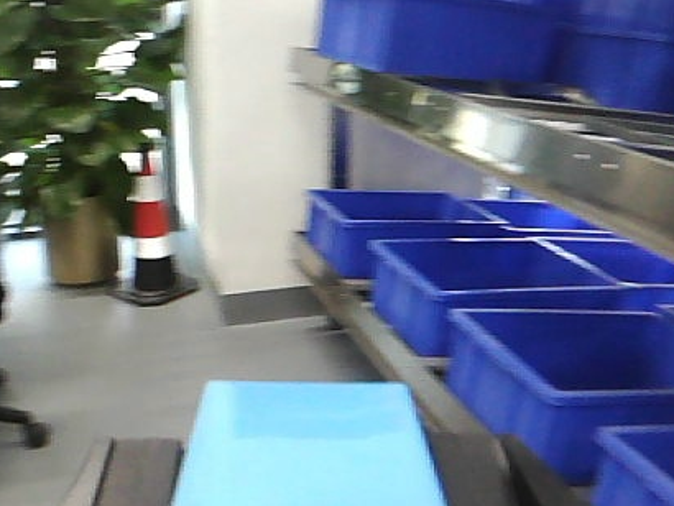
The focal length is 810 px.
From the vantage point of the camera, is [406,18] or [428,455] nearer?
[428,455]

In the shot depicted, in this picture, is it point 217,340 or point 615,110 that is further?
point 217,340

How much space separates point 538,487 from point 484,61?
5.359ft

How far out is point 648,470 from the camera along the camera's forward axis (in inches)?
41.34

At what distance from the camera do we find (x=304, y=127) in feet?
8.664

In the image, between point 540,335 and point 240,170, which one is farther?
point 240,170

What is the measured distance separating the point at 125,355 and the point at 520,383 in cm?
163.4

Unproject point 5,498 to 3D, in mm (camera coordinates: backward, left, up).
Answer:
(-1918, 794, -591)

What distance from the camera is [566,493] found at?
9.7 cm

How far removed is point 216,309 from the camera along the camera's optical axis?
294.1cm

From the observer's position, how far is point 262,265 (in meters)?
2.747

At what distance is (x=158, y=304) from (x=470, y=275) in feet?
4.440

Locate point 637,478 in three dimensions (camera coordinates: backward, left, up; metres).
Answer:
(-1.077, -0.388, -0.295)

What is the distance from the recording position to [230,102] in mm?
2543

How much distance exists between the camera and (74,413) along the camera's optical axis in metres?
2.248

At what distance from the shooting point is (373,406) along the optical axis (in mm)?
111

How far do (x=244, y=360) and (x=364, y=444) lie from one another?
8.188 ft
